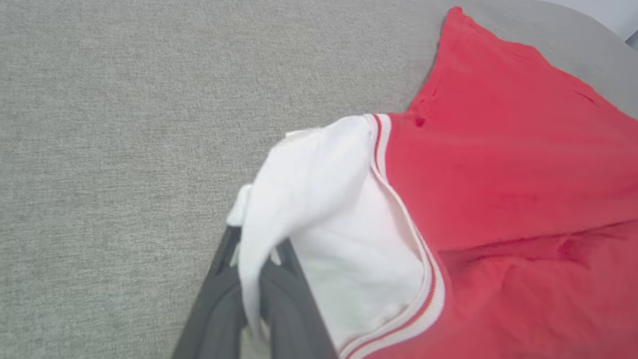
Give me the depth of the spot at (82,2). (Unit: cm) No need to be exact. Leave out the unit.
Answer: 25
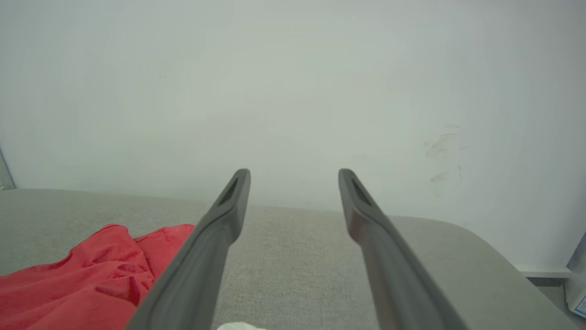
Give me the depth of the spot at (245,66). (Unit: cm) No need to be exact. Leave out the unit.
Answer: 56
